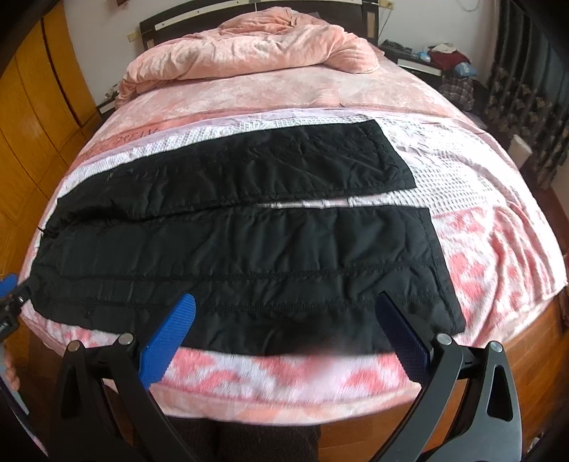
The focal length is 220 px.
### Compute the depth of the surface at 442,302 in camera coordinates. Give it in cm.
roughly 21.1 cm

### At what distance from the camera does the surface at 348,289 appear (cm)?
roughly 24.1 cm

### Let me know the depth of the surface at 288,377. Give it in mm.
roughly 186 mm

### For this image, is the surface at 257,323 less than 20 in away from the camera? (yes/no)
yes

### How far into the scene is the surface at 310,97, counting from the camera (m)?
roughly 0.549 m

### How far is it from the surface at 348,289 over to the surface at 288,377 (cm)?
roughly 12.1 cm

